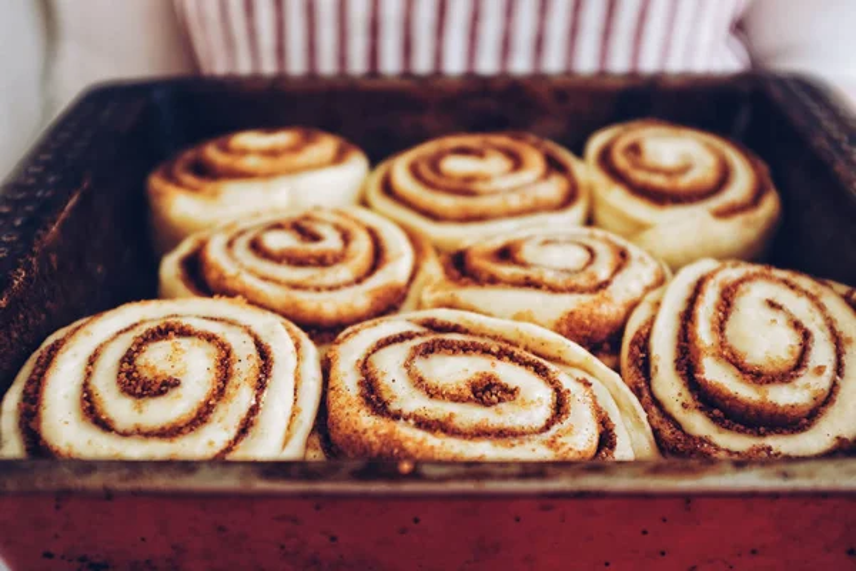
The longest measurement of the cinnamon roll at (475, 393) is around 8.0 centimetres.
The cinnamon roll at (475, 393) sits 28.7 centimetres from the camera.
